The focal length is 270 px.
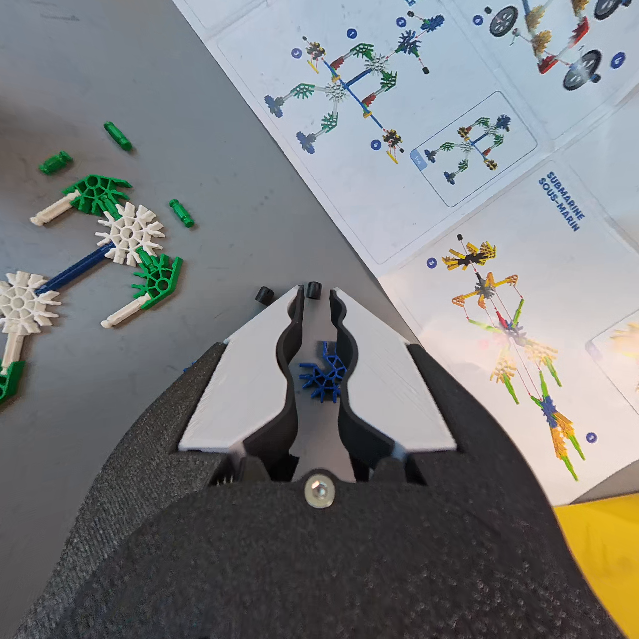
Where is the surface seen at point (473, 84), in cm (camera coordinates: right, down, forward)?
(10.0, -15.3, 17.5)

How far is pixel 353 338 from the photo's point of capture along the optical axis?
0.324 ft

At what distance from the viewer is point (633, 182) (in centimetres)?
15.8

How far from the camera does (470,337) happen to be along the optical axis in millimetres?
172

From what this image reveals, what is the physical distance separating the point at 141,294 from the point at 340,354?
0.130 metres

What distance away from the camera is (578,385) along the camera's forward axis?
0.564 feet

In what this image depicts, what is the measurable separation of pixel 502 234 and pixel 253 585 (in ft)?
0.684

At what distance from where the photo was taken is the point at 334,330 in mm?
170

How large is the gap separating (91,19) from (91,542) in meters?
0.280

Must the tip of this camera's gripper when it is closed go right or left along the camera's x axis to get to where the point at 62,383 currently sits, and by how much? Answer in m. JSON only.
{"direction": "left", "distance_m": 0.158}

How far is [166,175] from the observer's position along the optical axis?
0.555 ft

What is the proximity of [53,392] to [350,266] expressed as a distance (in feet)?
0.655

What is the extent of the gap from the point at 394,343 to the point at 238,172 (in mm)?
149

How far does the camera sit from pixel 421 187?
0.173 m

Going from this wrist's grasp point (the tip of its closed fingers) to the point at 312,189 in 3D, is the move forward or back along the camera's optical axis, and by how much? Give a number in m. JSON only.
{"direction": "forward", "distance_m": 0.019}

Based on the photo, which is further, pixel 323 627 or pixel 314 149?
pixel 314 149

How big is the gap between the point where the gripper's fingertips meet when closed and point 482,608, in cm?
12.9

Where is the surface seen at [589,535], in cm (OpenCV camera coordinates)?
(14.4, 11.5, 14.2)

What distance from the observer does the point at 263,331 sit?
0.102 meters

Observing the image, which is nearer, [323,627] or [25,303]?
[323,627]

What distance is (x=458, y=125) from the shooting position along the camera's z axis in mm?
175

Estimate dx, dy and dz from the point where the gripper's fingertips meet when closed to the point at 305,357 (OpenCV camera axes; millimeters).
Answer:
(-9, 38, 17)

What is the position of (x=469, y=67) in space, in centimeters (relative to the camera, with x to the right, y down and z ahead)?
(9.7, -16.4, 17.5)

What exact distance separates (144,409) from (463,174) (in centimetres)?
25.2

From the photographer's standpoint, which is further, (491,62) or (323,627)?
(491,62)
